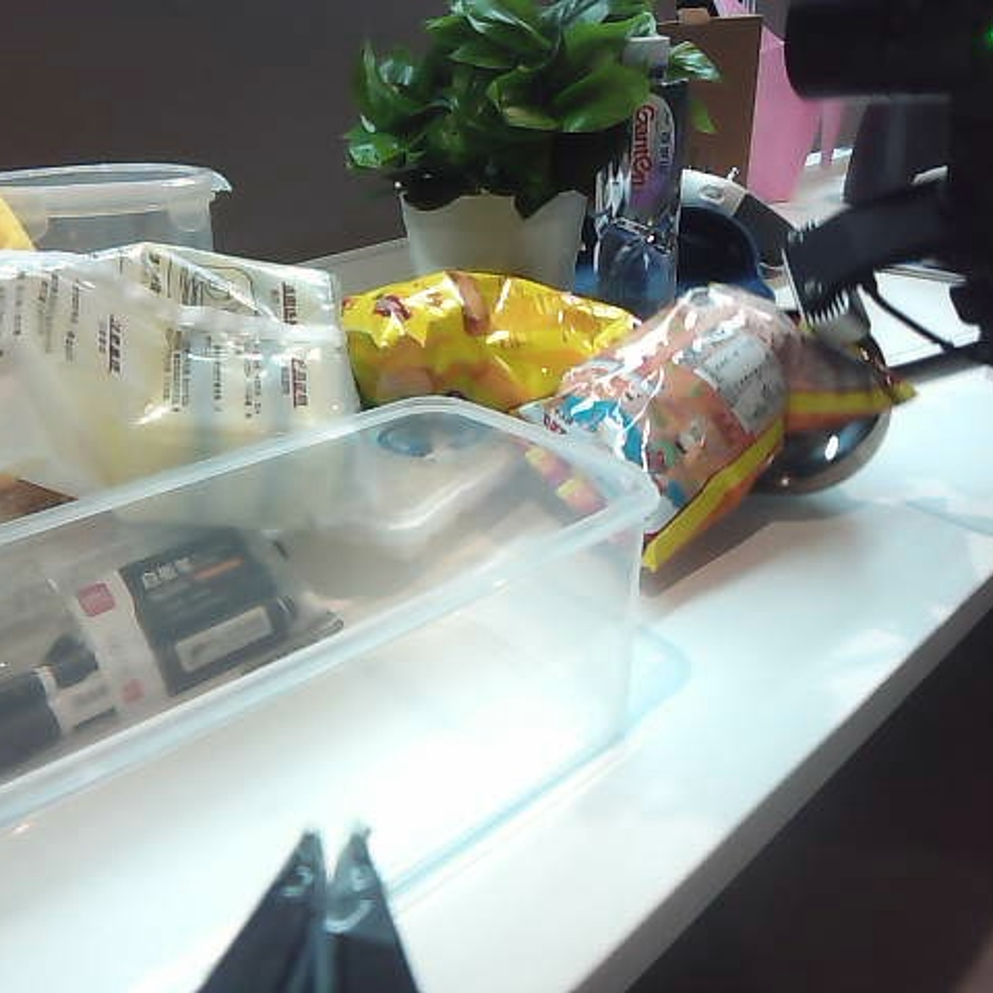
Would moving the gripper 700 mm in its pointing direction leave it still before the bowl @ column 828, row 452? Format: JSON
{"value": false}
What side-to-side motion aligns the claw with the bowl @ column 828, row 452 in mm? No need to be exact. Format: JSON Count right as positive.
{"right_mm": 208}
